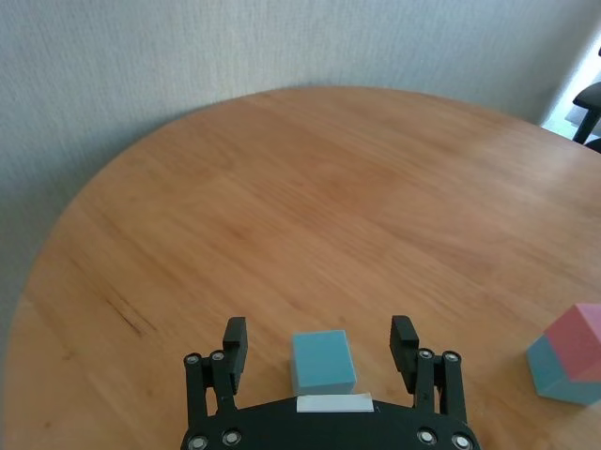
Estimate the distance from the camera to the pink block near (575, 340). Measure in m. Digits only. 0.194
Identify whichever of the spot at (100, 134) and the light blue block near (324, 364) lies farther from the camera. spot at (100, 134)
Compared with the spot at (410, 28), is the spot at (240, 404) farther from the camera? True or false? false
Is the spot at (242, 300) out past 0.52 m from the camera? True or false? false
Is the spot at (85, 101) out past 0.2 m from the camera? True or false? true
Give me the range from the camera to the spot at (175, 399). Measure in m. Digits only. 0.202
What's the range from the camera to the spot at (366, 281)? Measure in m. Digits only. 0.271
